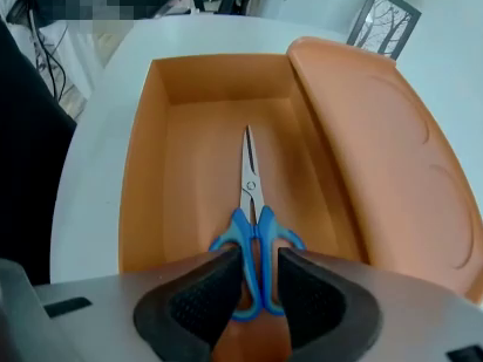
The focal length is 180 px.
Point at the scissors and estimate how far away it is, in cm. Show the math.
Position in the image: (267, 230)
Edge pixels: (231, 219), (301, 240)
Size in the image = √((301 − 231)² + (240 − 219)²) = 73 px
Real size ≈ 6.4 cm
Distance from the camera = focal length × real size / size in the image = 180 × 6.4 / 73 = 15.8 cm
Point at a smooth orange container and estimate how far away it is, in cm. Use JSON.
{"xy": [361, 171], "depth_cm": 12.4}
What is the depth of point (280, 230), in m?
0.151
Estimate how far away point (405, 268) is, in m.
0.092
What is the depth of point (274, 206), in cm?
16.8
